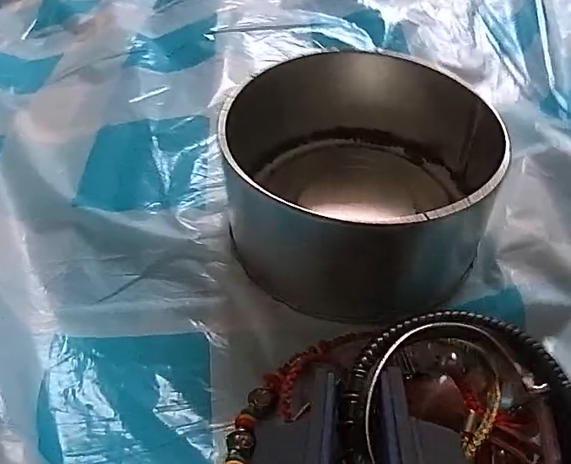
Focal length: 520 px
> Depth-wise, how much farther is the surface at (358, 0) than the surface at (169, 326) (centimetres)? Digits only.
15.0
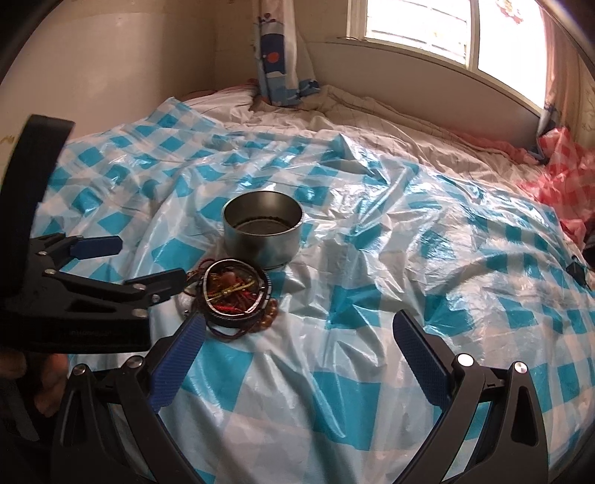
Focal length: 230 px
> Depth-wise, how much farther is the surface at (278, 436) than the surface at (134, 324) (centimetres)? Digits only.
3.2
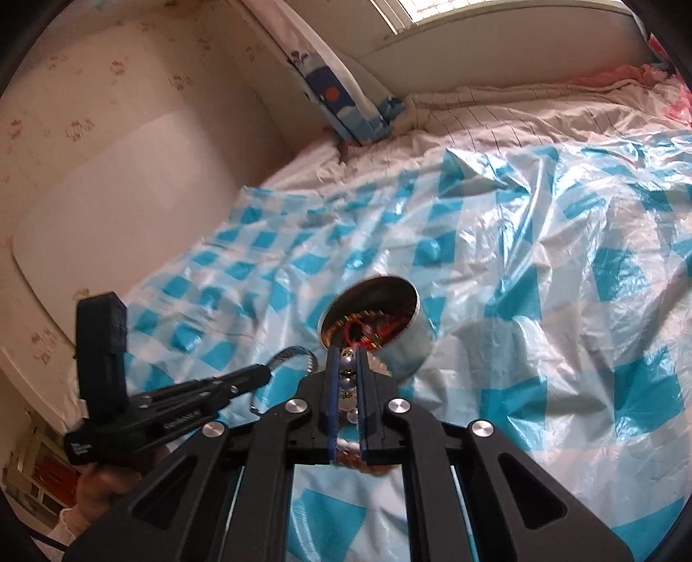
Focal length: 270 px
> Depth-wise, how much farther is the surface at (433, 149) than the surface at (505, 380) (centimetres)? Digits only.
40.4
